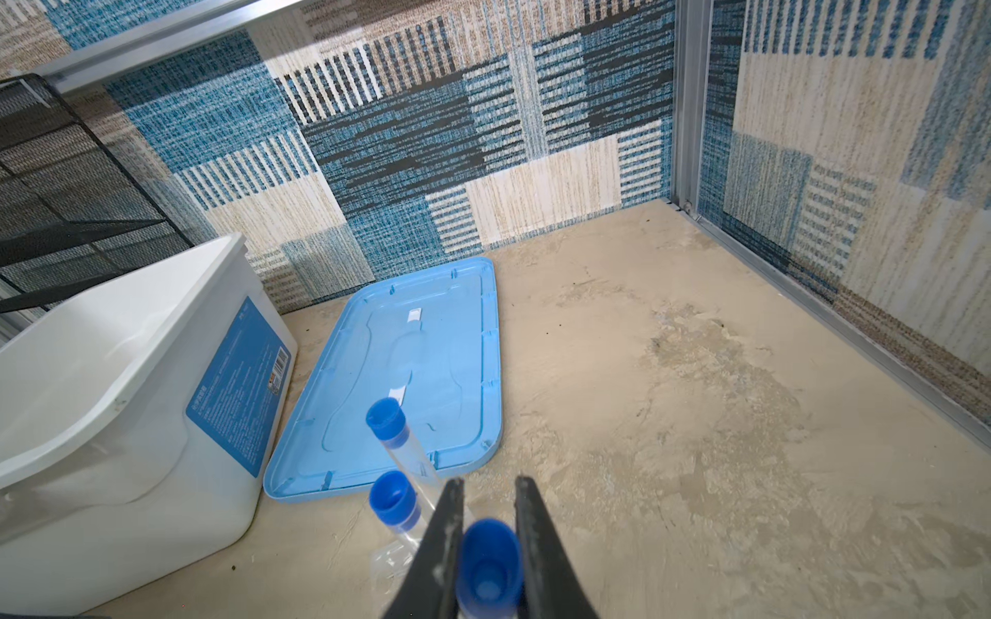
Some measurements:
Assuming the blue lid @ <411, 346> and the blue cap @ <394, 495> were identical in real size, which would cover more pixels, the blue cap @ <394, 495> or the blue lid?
the blue cap
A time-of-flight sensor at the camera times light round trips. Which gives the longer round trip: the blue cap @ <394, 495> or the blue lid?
the blue lid
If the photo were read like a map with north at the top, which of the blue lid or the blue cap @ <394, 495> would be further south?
the blue cap
